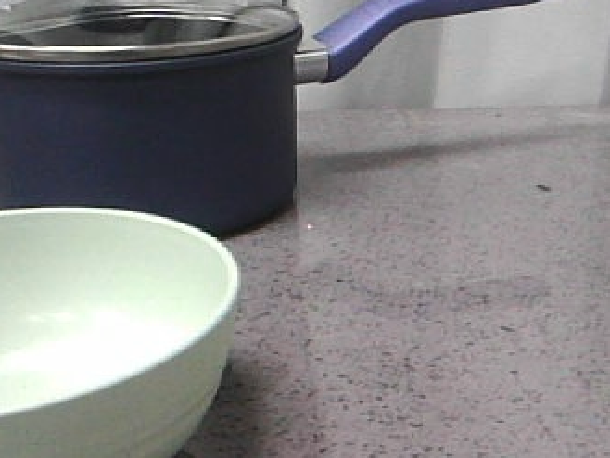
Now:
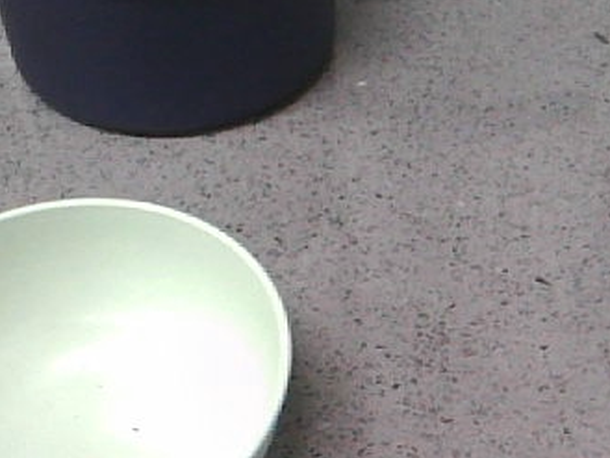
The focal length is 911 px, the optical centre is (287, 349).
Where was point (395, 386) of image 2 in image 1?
[360, 402]
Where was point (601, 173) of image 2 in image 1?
[556, 262]
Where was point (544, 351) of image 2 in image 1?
[515, 373]
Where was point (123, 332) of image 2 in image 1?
[70, 358]
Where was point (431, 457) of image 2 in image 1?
[400, 451]
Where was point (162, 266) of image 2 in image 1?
[114, 279]
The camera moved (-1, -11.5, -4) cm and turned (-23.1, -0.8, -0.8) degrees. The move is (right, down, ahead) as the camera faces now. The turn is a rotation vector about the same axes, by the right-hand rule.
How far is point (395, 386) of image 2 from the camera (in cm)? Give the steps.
Match in image 1: (360, 402)
Lens distortion: small
Corrected for the turn = (360, 402) rotated by (23.1, 0.8, 0.8) degrees = (380, 23)
Disparity in y = 23 - 386 = -363 px
Pixels from centre = 23 - 349 = -326 px
Depth = (focal length * move down - pixels from centre * move ahead) / disparity = (911 * (-11.5) - (-326) * (-4)) / (-363) = (-10476.5 - 1304) / (-363) = -11780.5 / (-363) = 32.5 cm
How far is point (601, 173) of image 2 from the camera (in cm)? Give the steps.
Match in image 1: (556, 262)
Lens distortion: small
Corrected for the turn = (556, 262) rotated by (23.1, 0.8, 0.8) degrees = (611, -143)
Disparity in y = -143 - 173 = -316 px
Pixels from centre = -143 - 349 = -492 px
Depth = (focal length * move down - pixels from centre * move ahead) / disparity = (911 * (-11.5) - (-492) * (-4)) / (-316) = (-10476.5 - 1968) / (-316) = -12444.5 / (-316) = 39.4 cm
